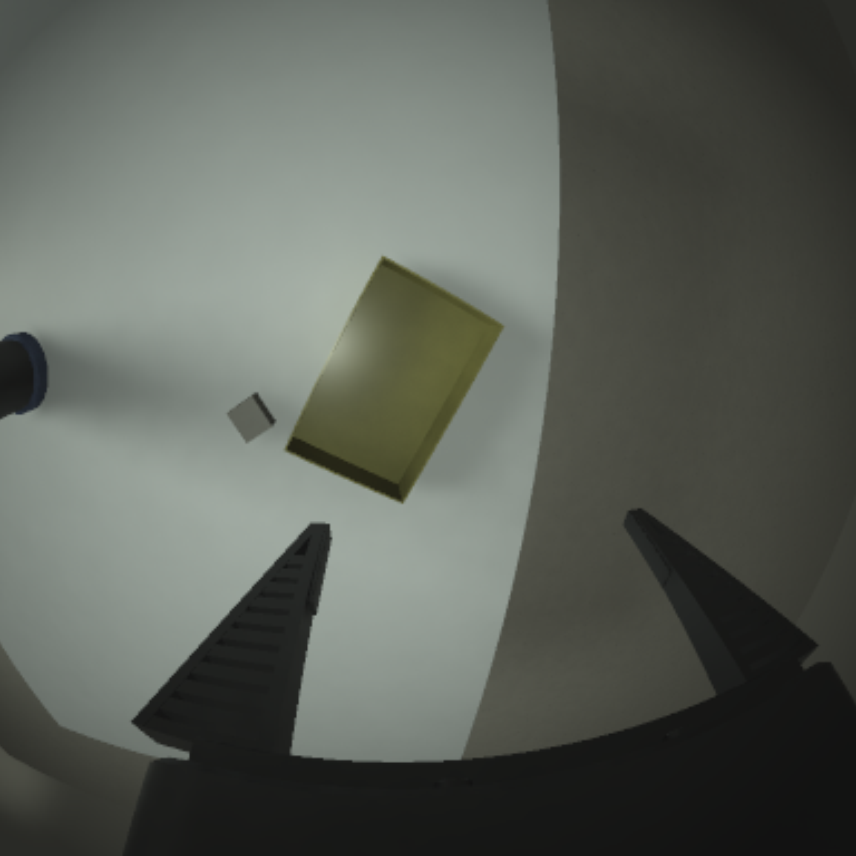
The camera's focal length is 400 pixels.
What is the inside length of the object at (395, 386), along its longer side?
~0.17 m
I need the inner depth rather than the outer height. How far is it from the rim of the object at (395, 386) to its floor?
~0.04 m
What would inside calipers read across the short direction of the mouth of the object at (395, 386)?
~0.11 m
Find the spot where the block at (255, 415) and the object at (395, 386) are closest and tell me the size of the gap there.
~0.02 m
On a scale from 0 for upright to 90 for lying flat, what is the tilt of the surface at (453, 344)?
~90 deg
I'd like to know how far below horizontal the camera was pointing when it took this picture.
~70 deg
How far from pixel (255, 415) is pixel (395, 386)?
~0.13 m
